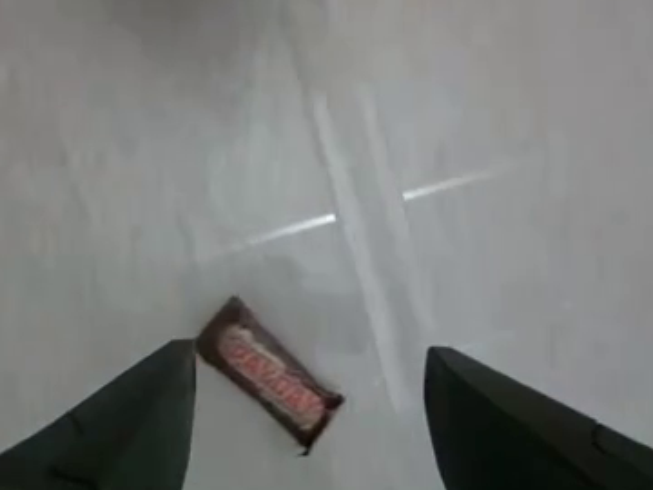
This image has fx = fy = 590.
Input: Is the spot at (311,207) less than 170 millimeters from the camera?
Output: no
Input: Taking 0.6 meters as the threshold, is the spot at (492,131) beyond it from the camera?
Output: no
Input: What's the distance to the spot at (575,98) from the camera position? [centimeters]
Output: 35 centimeters
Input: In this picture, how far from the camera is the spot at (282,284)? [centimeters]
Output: 33 centimeters
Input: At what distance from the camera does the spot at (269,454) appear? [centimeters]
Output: 32 centimeters
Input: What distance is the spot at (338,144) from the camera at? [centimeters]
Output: 34 centimeters
